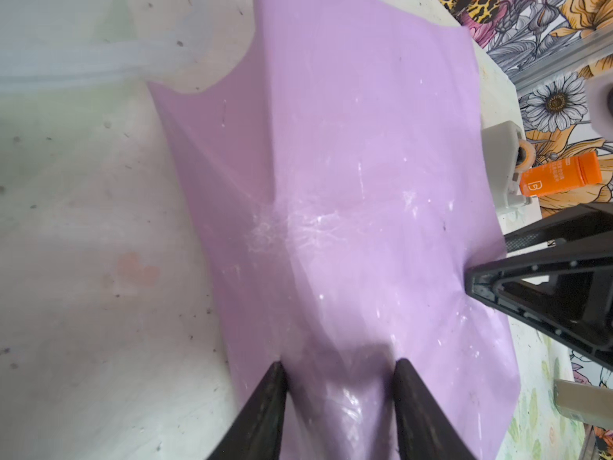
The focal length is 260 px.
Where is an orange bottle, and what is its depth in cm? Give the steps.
Location: (574, 172)
Opposite edges: (556, 160), (563, 191)
Span in pixels = sqrt((563 - 556)^2 + (191 - 160)^2) = 32 px
True span: about 5.3 cm
Distance = focal length * true span / span in pixels = 260 * 5.3 / 32 = 43.1 cm
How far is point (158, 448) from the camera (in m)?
0.108
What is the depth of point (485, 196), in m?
0.153
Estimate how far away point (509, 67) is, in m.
0.625
